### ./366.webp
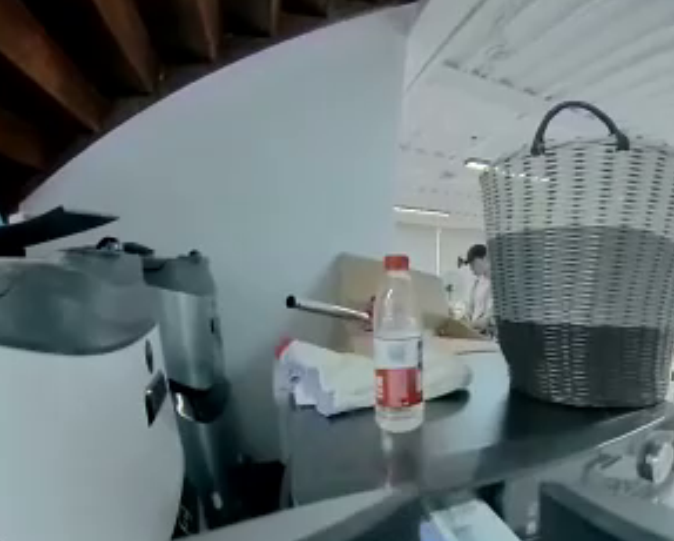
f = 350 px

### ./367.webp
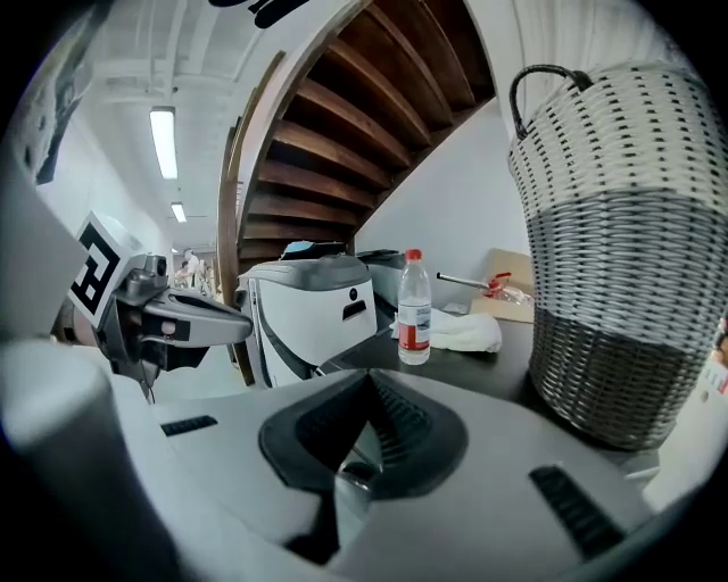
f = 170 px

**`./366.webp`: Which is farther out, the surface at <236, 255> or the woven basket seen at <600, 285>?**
surface at <236, 255>

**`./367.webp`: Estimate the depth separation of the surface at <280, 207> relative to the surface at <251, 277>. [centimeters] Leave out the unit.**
54

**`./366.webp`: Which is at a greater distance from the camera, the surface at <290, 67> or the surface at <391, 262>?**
surface at <290, 67>

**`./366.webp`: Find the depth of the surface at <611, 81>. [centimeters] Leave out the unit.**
195

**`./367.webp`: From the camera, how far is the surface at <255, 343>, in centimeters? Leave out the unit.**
71

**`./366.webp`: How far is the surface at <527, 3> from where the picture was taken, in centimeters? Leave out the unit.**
155

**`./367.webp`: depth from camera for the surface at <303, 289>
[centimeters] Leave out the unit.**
57

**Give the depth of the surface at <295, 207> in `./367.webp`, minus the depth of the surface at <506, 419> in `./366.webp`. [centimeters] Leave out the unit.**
87

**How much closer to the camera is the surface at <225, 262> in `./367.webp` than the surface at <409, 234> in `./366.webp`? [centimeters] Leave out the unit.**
412

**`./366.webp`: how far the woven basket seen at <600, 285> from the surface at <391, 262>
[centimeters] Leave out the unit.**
31

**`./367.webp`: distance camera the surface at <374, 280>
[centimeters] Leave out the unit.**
122

